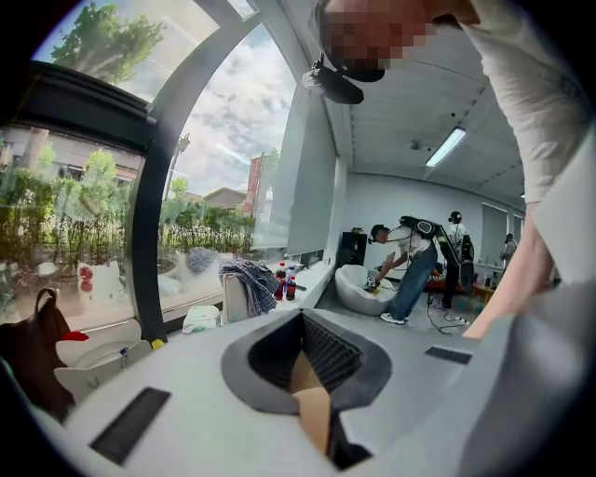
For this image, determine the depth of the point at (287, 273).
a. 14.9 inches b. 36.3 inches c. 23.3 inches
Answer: b. 36.3 inches
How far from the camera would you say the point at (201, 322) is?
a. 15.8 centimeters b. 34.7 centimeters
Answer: b. 34.7 centimeters
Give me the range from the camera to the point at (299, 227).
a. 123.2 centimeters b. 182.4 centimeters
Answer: a. 123.2 centimeters
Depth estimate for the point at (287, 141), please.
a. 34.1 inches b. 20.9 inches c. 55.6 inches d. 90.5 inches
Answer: a. 34.1 inches
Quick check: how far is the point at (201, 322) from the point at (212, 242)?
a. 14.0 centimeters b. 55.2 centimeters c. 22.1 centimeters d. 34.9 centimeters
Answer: d. 34.9 centimeters
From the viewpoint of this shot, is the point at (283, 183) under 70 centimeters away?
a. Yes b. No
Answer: b. No
